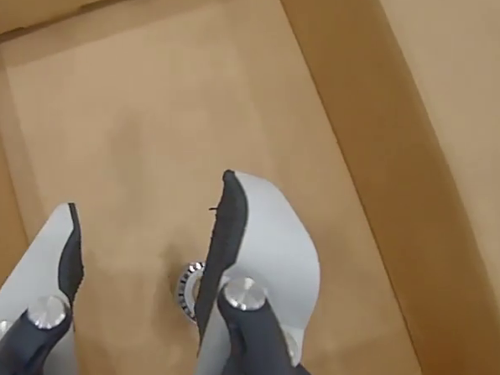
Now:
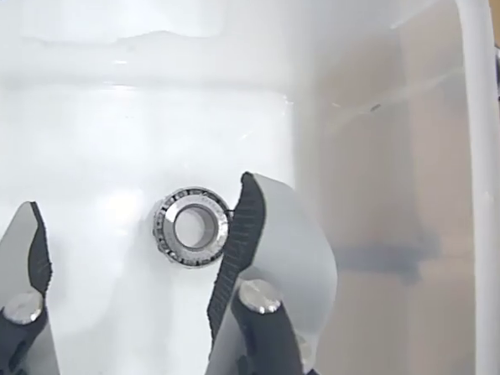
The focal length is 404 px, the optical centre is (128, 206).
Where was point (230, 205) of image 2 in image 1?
out of view
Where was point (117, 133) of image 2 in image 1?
out of view
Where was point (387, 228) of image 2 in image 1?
out of view
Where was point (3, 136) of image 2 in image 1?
out of view
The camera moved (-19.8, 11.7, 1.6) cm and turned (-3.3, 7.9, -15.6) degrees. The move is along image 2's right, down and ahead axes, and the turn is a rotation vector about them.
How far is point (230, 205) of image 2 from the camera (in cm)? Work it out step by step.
In image 1: out of view, so can't triangulate
Depth ≈ 20.6 cm
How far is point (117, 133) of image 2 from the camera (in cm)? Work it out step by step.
In image 1: out of view, so can't triangulate
Depth ≈ 20.4 cm
